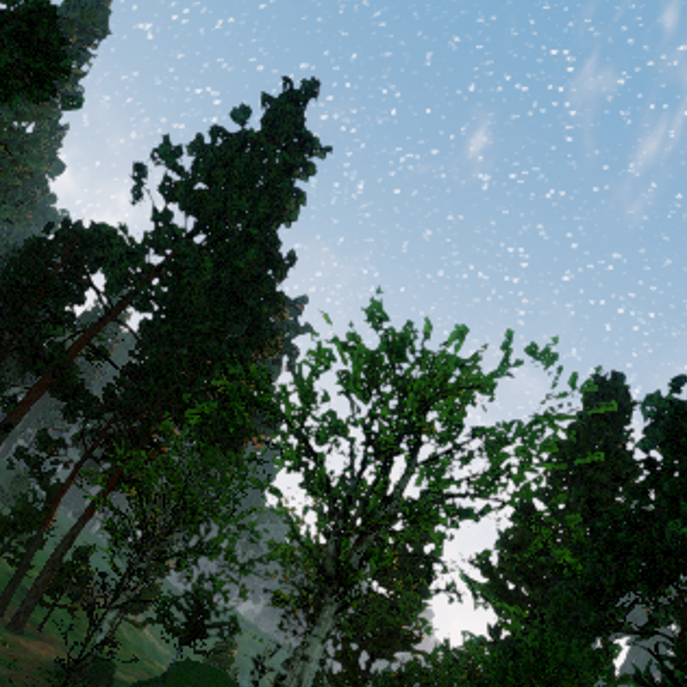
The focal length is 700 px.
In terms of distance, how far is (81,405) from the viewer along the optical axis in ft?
146

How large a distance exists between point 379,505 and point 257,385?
810cm

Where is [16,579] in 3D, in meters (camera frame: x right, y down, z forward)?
(-20.49, 14.76, 40.13)

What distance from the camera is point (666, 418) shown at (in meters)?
53.1

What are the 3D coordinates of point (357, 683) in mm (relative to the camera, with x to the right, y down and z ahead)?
(1137, 27854, 53444)

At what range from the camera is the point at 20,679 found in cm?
2804

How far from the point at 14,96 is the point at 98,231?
15.6 m

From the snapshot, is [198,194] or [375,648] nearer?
[198,194]

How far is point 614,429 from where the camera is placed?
207 ft

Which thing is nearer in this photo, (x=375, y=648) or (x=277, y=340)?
(x=277, y=340)

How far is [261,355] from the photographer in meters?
47.1

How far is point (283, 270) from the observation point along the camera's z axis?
48.0 metres

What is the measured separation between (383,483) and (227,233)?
23638 millimetres

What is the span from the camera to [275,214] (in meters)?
51.1

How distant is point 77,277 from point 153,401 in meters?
8.88

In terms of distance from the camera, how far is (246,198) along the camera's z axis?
5065cm

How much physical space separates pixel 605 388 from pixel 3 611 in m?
52.6

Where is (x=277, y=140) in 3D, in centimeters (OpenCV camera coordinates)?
(-512, -1434, 5350)

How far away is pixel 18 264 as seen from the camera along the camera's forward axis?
45265 mm

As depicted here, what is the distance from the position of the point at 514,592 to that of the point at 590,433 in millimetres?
15376
